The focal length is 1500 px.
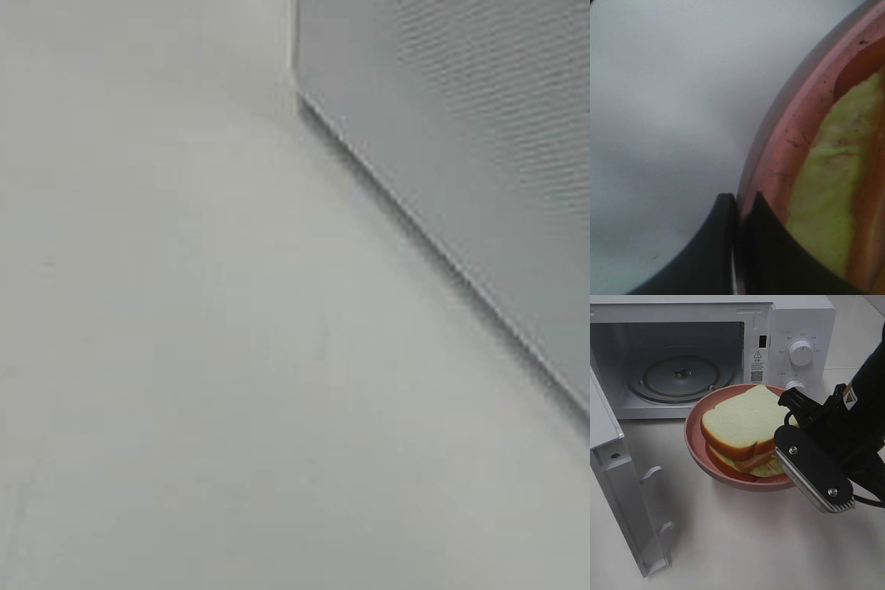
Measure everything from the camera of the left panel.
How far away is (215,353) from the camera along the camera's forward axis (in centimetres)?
48.2

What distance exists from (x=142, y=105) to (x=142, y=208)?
0.06 meters

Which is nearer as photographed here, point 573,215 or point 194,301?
point 573,215

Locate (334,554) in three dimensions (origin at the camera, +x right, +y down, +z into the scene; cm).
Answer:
(1.1, 7.4, 42.6)

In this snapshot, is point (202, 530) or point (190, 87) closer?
point (202, 530)

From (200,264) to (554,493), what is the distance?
0.14 meters

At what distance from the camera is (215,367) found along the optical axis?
0.48 m

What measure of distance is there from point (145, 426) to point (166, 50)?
193 millimetres

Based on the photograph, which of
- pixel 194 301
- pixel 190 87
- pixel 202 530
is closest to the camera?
pixel 202 530

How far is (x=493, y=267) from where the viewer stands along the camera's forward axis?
489 mm

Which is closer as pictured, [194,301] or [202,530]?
[202,530]

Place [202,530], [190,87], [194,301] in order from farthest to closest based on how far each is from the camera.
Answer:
[190,87]
[194,301]
[202,530]

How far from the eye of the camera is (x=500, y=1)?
43.2cm

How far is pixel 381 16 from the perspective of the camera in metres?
0.50

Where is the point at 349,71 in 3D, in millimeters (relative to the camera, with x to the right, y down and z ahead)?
(19, -77, 529)

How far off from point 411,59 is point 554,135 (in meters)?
0.08

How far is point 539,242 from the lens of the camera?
458 mm

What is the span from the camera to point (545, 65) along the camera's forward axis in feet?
1.39

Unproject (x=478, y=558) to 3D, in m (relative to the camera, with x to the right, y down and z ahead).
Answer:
(0.053, 0.076, 0.428)

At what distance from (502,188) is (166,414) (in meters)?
0.12

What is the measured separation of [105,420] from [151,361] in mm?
28

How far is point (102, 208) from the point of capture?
1.733 ft

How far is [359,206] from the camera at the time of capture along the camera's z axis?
535 mm
